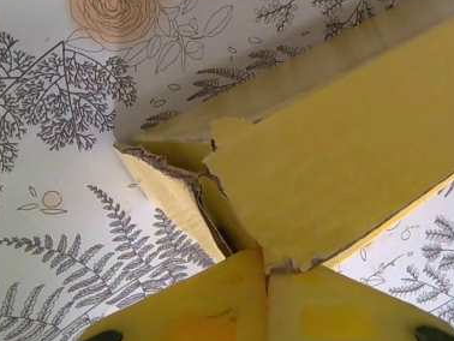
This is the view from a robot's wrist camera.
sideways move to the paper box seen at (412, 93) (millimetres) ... 33 to the right
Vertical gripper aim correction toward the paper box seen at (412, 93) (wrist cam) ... up
